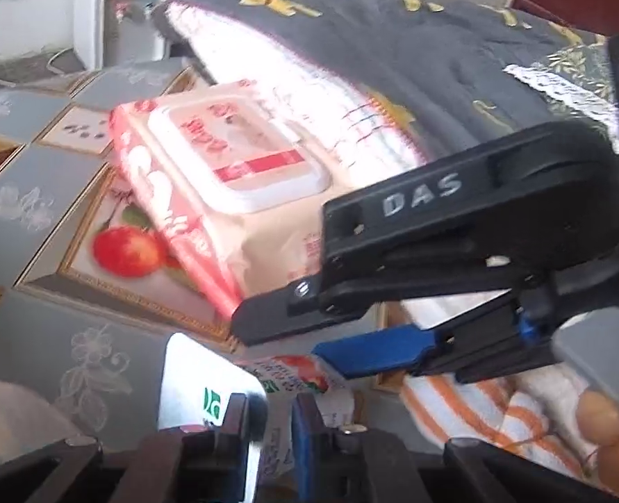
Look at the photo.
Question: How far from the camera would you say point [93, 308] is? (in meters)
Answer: 0.269 m.

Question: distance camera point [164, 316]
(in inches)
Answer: 10.9 in.

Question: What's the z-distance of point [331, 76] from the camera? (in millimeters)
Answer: 356 mm.

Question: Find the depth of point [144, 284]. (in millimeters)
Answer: 290 mm.

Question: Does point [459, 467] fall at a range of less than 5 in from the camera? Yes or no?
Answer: Yes.

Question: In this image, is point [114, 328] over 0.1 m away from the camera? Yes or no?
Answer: Yes.

